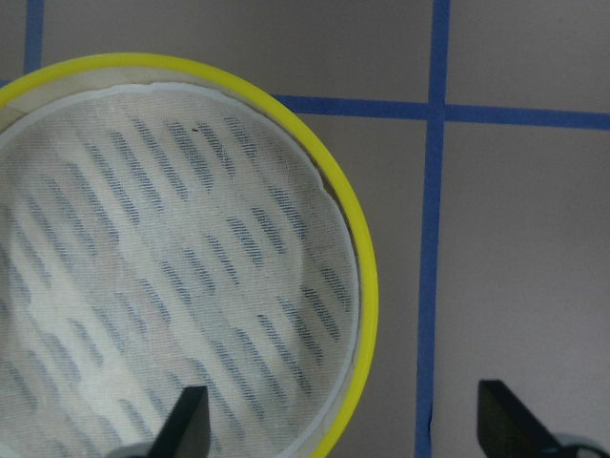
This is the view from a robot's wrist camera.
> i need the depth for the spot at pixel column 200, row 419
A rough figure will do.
Roughly 13 cm
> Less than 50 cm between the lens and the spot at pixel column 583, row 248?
Yes
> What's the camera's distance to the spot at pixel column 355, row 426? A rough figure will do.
Roughly 24 cm
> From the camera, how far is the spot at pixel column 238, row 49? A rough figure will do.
Roughly 24 cm
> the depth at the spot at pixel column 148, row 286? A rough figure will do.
Roughly 23 cm
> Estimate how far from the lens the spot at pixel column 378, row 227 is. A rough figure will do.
Roughly 24 cm
